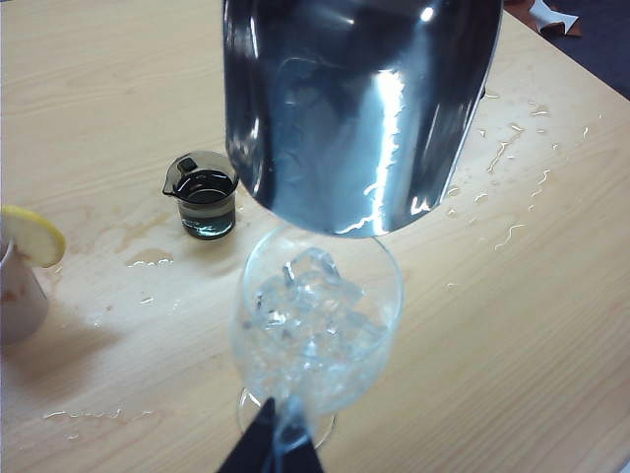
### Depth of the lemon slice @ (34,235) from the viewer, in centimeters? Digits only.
29.2

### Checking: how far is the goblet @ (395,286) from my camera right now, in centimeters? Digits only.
41.2

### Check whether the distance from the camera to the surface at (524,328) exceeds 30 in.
No.

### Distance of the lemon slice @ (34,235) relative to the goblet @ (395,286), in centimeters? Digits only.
28.4

